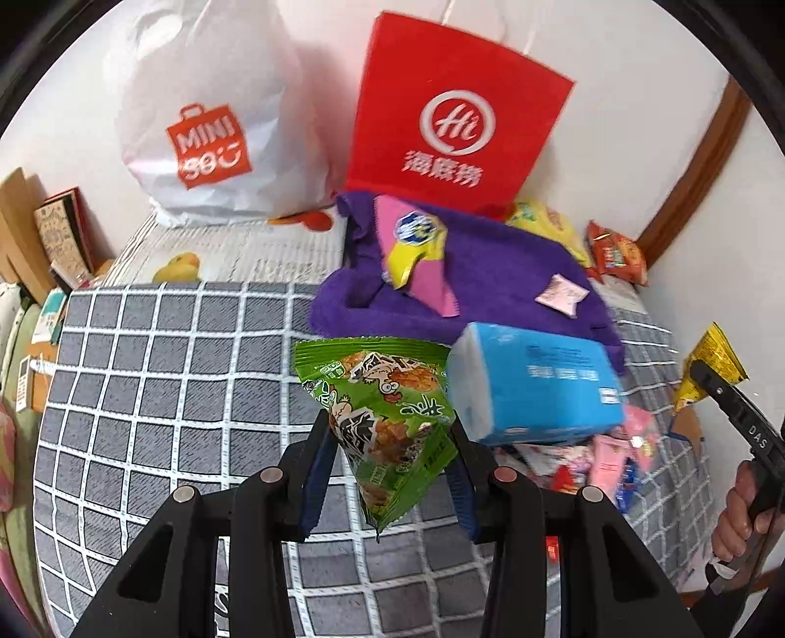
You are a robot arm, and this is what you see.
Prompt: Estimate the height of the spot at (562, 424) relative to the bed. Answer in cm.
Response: It's 5 cm up.

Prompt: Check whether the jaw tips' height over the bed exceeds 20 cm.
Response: Nope

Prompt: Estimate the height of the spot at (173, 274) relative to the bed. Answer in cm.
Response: It's 0 cm up.

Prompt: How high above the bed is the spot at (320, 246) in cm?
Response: Its height is 0 cm.

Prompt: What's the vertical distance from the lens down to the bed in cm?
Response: It's 21 cm up.

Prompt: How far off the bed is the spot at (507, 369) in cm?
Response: Its height is 6 cm.

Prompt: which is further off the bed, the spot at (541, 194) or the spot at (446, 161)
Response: The spot at (446, 161) is higher.

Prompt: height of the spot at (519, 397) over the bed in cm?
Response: It's 6 cm up.

